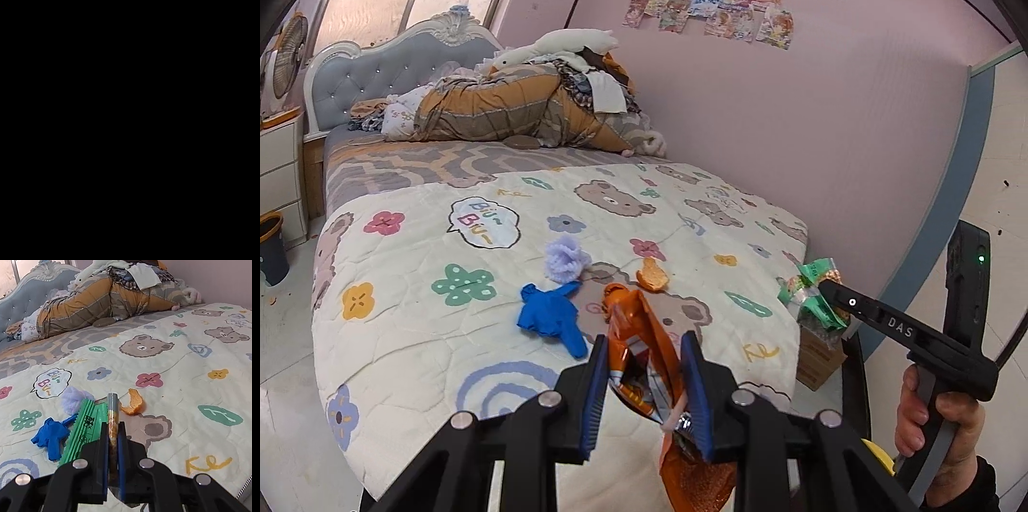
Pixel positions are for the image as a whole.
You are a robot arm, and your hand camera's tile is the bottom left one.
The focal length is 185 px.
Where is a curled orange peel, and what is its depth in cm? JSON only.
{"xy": [136, 405], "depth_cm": 41.1}
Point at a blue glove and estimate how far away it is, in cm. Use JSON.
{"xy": [52, 436], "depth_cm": 36.7}
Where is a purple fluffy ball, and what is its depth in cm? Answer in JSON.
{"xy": [74, 400], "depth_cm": 44.2}
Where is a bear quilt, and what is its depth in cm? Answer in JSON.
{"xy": [201, 378], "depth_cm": 47.7}
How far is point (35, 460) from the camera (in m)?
0.338
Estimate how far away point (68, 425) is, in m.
0.423
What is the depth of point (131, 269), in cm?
129.0
